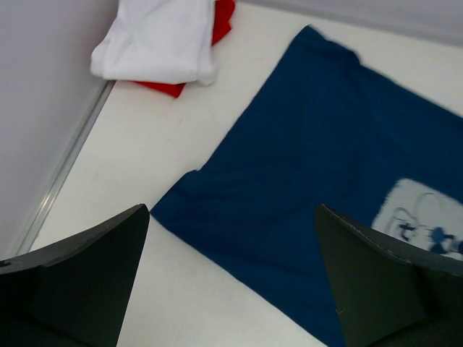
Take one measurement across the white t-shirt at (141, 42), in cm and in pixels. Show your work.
Real size ≈ 18.4 cm
Edge pixels: (100, 42), (210, 42)
Apparent size = 210 - 100 = 110 px
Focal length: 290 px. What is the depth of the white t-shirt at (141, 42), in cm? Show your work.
Depth = focal length · real size / apparent size = 290 · 18.4 / 110 = 48.5 cm
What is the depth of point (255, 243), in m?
0.41
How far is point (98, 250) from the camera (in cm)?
9.8
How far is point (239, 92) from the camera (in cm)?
48.7
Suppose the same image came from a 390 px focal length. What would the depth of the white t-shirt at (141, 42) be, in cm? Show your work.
Depth = focal length · real size / apparent size = 390 · 18.4 / 110 = 65.2 cm
